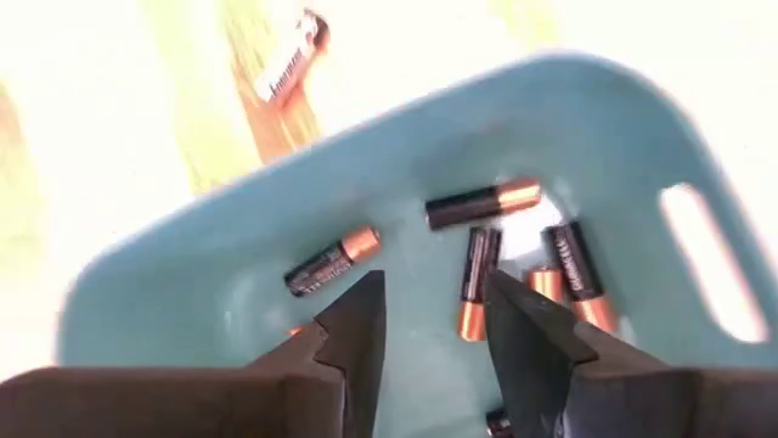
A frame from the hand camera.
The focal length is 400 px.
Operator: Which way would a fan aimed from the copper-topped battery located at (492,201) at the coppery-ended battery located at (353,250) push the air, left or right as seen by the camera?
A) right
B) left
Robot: B)
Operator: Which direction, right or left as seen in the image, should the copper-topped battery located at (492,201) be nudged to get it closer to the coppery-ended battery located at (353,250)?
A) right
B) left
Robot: B)
